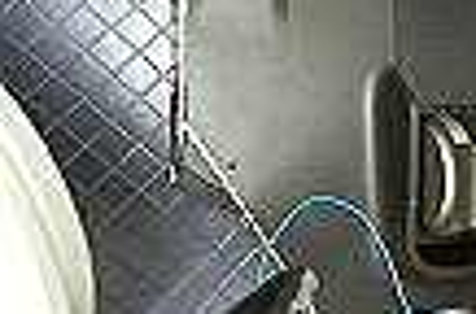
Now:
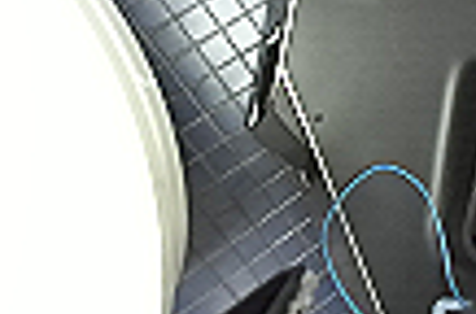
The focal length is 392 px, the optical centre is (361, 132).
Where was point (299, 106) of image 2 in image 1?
[209, 158]
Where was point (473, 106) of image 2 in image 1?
[394, 118]
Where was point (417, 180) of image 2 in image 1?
[352, 206]
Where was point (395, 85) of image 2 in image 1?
[309, 112]
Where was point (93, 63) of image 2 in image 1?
out of view
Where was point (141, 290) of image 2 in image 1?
out of view
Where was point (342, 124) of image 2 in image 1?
[260, 165]
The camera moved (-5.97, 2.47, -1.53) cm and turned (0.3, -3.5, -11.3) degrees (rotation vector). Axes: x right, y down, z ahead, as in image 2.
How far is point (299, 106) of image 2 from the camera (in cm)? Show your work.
Match in image 1: (209, 158)
Lens distortion: small
Without the rotation = (209, 158) rotated by (-0.3, 3.5, 11.3) degrees = (233, 132)
Shift in x = 233 - 299 = -66 px
Pixels from centre = 233 - 361 = -128 px
Depth = (focal length * move right - pixels from centre * move ahead) / shift = (392 * (-5.97) - (-128) * (-1.53)) / (-66) = (-2340.24 - 195.84) / (-66) = -2536.08 / (-66) = 38.4 cm
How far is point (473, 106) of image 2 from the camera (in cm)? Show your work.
Match in image 1: (394, 118)
Lens distortion: small
Without the rotation = (394, 118) rotated by (-0.3, 3.5, 11.3) degrees = (420, 129)
Shift in x = 420 - 473 = -53 px
Pixels from centre = 420 - 361 = 59 px
Depth = (focal length * move right - pixels from centre * move ahead) / shift = (392 * (-5.97) - 59 * (-1.53)) / (-53) = (-2340.24 - (-90.27)) / (-53) = -2249.97 / (-53) = 42.5 cm
